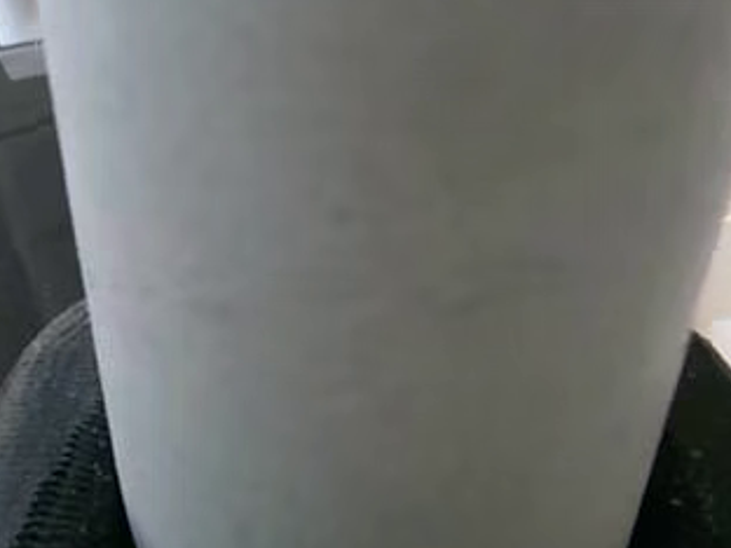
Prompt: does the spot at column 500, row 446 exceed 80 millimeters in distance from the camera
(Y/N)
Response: N

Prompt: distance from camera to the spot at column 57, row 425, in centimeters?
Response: around 6.4 centimeters

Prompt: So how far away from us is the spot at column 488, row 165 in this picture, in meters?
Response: around 0.055 meters

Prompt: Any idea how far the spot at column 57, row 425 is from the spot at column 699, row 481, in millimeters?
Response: around 43 millimeters

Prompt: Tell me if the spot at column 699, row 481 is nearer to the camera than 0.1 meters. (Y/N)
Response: Y

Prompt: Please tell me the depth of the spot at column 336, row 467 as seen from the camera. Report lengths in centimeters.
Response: around 5.4 centimeters

